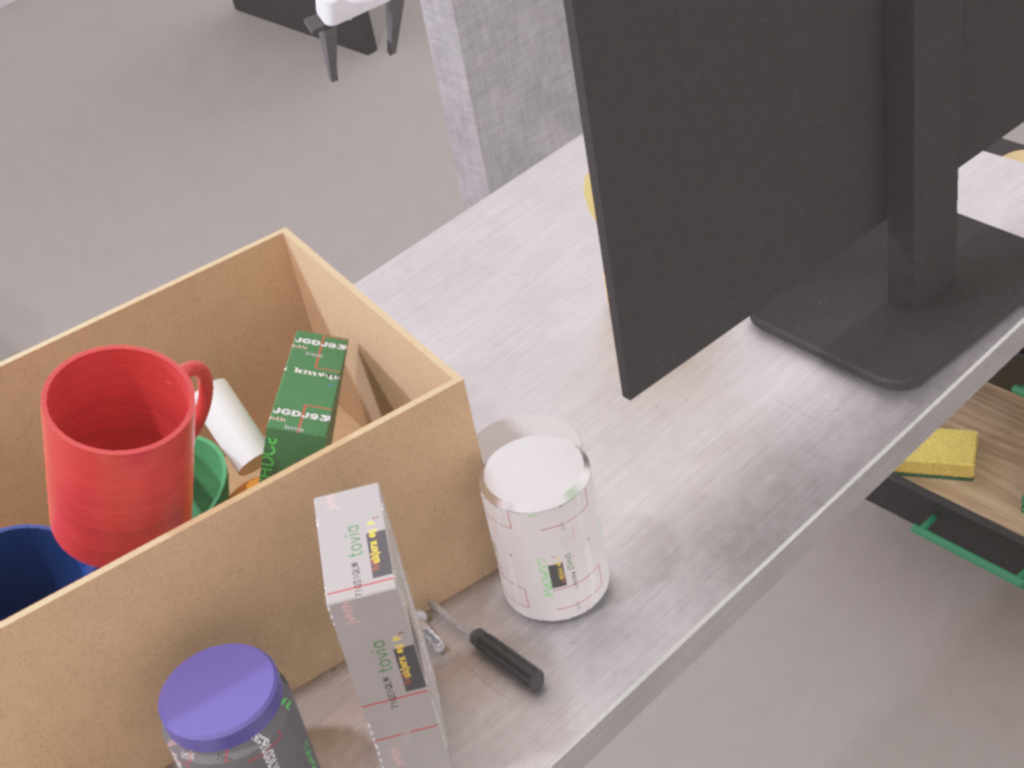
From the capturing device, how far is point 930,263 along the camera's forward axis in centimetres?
120.3

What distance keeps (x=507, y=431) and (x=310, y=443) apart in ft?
0.820

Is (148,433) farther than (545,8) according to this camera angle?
No

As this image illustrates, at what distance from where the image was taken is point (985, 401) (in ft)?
6.807

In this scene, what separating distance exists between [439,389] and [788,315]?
0.384 m

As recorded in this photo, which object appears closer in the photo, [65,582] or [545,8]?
[65,582]

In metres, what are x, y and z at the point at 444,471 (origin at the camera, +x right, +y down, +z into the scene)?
(-0.045, 0.058, 1.007)

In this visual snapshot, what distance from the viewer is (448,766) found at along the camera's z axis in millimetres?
928

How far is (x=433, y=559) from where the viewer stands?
1040 millimetres

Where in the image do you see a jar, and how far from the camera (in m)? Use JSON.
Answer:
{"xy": [233, 712], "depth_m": 0.873}

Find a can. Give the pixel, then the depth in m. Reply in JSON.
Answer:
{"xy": [545, 527], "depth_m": 0.973}

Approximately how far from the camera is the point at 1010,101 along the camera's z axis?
123.6 centimetres

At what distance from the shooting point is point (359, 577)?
0.841m

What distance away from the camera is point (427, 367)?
39.91 inches

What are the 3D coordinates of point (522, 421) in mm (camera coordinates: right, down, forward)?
(8, 30, 1197)

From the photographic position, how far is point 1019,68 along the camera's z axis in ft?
4.019

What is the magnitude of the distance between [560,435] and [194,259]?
201.3 centimetres

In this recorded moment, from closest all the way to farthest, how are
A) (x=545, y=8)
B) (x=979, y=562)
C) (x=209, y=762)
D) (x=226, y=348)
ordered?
1. (x=209, y=762)
2. (x=226, y=348)
3. (x=979, y=562)
4. (x=545, y=8)

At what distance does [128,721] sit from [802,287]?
645mm
